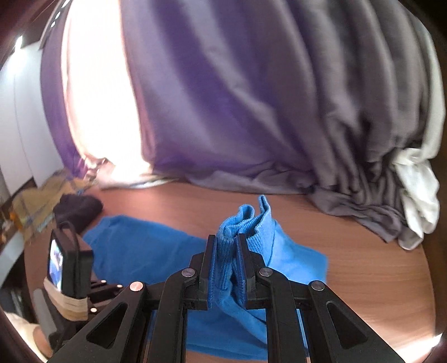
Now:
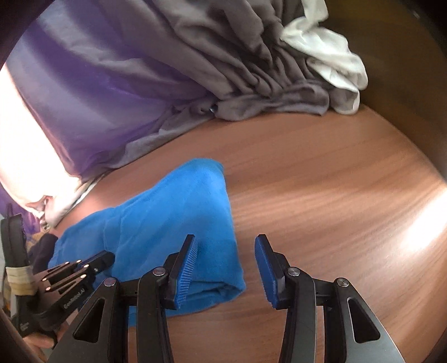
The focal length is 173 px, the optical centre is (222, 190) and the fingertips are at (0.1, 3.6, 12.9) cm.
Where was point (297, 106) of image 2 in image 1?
[374, 226]
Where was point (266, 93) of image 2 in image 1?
[359, 202]
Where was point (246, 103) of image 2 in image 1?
[339, 201]
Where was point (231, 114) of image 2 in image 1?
[323, 204]
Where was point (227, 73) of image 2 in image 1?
[339, 171]
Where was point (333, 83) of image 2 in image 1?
[409, 223]
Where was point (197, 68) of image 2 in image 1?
[322, 157]
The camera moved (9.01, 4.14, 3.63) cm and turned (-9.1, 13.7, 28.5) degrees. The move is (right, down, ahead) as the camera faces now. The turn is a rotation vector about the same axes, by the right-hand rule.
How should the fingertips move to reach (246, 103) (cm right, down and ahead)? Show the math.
In image 1: (339, 201)
Lens distortion: too large to triangulate
Depth by eye ≈ 29.8 cm
Right of the camera ≈ 4.7 cm
Down from the camera ≈ -16.6 cm
Offset = (right, down, depth) − fingertips = (4.7, -16.6, 29.8) − (0.1, 3.6, 12.9) = (4.6, -20.2, 16.9) cm
Between the fingers? no
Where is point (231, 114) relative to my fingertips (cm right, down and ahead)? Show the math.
In image 1: (323, 204)
Lens distortion: too large to triangulate
Depth by eye ≈ 31.3 cm
Right of the camera ≈ 1.8 cm
Down from the camera ≈ -14.9 cm
Offset = (right, down, depth) − fingertips = (1.8, -14.9, 31.3) − (0.1, 3.6, 12.9) = (1.7, -18.5, 18.4) cm
Between the fingers? no
